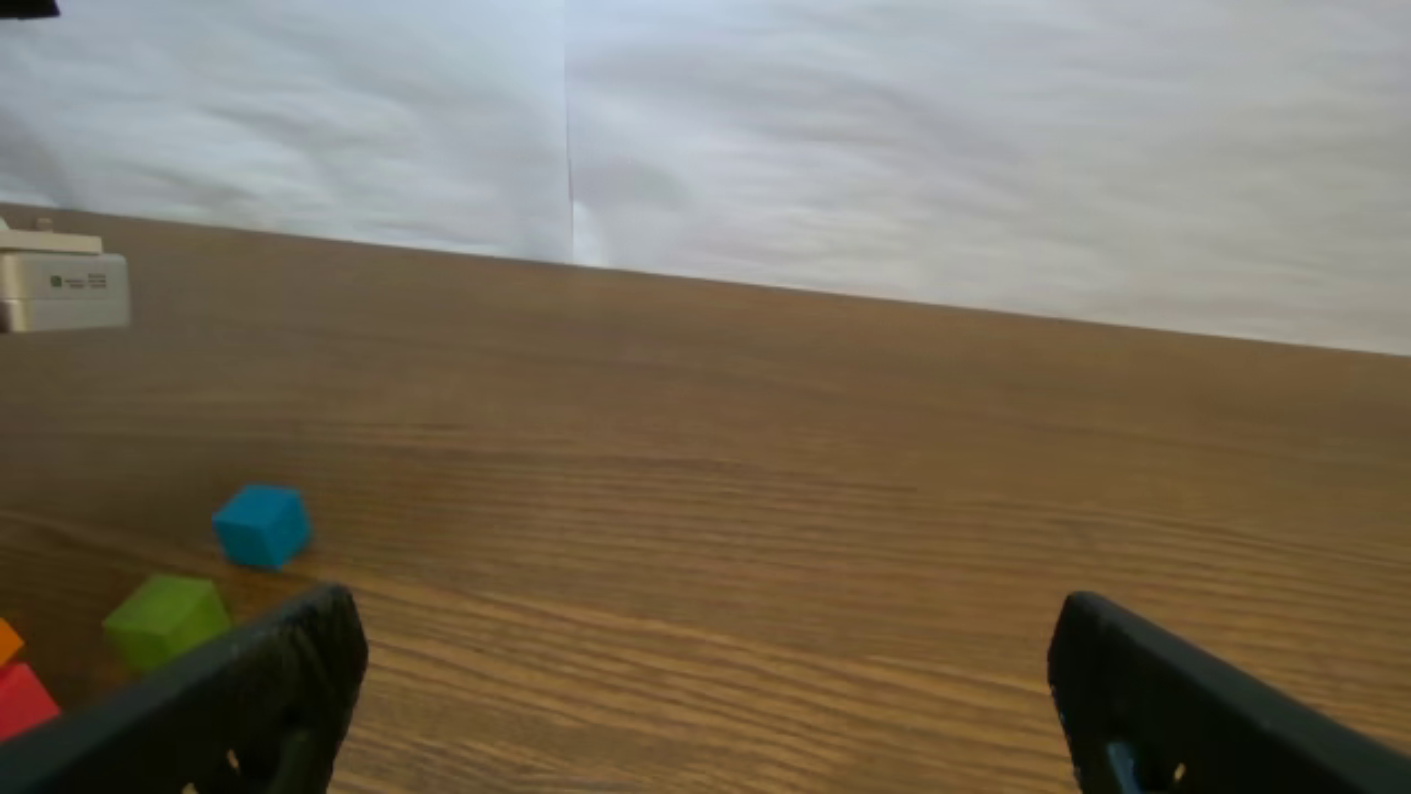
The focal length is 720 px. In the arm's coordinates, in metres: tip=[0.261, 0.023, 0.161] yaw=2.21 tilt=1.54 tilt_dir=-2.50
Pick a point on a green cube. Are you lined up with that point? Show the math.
Green cube: at (164, 618)
Going straight down, the gripper lands: below the picture
Error right in the picture: about -0.201 m
Error up in the picture: about 0.118 m
Picture right, in the arm's axes = (cos(yaw), sin(yaw)) = (cos(2.21), sin(2.21)) = (-0.597, 0.803)
Picture up, in the arm's axes = (-sin(yaw), cos(yaw)) = (-0.803, -0.597)
Move = error right * picture right + error up * picture up = -0.201 * (-0.597, 0.803) + 0.118 * (-0.803, -0.597) = (0.025, -0.232) m
New position = tip + move = (0.261, 0.023) + (0.025, -0.232) = (0.286, -0.209) m
Distance to move = sqrt(0.025^2 + (-0.232)^2) = 0.233 m
Lined up (within 0.02 m)? 0.233 >= 0.02, so no
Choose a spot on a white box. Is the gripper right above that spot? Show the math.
White box: at (62, 287)
Going straight down, the gripper lands: below the picture
Error right in the picture: about -0.198 m
Error up in the picture: about 0.131 m
Picture right, in the arm's axes = (cos(yaw), sin(yaw)) = (cos(2.21), sin(2.21)) = (-0.597, 0.803)
Picture up, in the arm's axes = (-sin(yaw), cos(yaw)) = (-0.803, -0.597)
Move = error right * picture right + error up * picture up = -0.198 * (-0.597, 0.803) + 0.131 * (-0.803, -0.597) = (0.013, -0.237) m
New position = tip + move = (0.261, 0.023) + (0.013, -0.237) = (0.274, -0.214) m
Distance to move = sqrt(0.013^2 + (-0.237)^2) = 0.237 m
Lined up (within 0.02 m)? 0.237 >= 0.02, so no
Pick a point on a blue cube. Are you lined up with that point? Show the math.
Blue cube: at (261, 526)
Going straight down, the gripper lands: below the picture
Error right in the picture: about -0.195 m
Error up in the picture: about 0.175 m
Picture right, in the arm's axes = (cos(yaw), sin(yaw)) = (cos(2.21), sin(2.21)) = (-0.597, 0.803)
Picture up, in the arm's axes = (-sin(yaw), cos(yaw)) = (-0.803, -0.597)
Move = error right * picture right + error up * picture up = -0.195 * (-0.597, 0.803) + 0.175 * (-0.803, -0.597) = (-0.024, -0.261) m
New position = tip + move = (0.261, 0.023) + (-0.024, -0.261) = (0.237, -0.238) m
Distance to move = sqrt((-0.024)^2 + (-0.261)^2) = 0.262 m
Lined up (within 0.02 m)? 0.262 >= 0.02, so no
